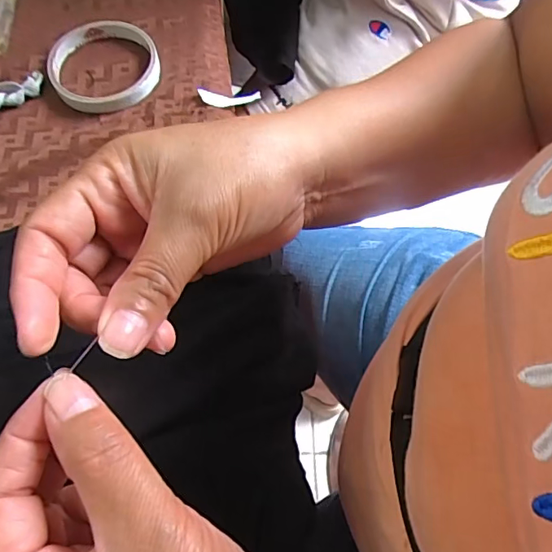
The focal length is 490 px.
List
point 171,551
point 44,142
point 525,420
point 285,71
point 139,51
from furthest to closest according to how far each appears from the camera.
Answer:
point 285,71 → point 139,51 → point 44,142 → point 525,420 → point 171,551

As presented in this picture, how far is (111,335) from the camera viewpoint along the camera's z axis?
0.513 ft

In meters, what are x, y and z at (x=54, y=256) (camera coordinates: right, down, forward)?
(-0.076, -0.007, 0.168)

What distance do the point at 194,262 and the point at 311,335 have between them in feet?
1.173

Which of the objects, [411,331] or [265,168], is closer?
[265,168]

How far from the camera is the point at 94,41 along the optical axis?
0.407 m

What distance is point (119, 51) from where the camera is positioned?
402 mm

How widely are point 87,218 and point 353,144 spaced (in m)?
0.112

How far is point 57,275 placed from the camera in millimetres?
168

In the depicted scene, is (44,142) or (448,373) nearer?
(448,373)

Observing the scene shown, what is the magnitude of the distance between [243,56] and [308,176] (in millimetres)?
429

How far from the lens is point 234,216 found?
174mm

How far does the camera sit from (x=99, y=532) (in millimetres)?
134

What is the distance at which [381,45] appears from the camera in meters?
0.566

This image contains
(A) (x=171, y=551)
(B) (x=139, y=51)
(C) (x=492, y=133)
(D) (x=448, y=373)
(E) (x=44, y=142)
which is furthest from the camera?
(B) (x=139, y=51)

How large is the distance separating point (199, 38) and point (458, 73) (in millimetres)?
244

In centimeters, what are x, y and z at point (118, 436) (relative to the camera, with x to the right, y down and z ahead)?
(-4.6, 4.7, 14.4)

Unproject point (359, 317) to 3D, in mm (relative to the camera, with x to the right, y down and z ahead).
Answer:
(77, 38, 456)

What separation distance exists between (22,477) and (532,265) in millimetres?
179

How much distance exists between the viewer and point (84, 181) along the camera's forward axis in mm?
176

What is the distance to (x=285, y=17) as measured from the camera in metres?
0.621

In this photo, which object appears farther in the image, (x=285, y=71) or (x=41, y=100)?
(x=285, y=71)

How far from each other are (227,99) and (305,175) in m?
0.223
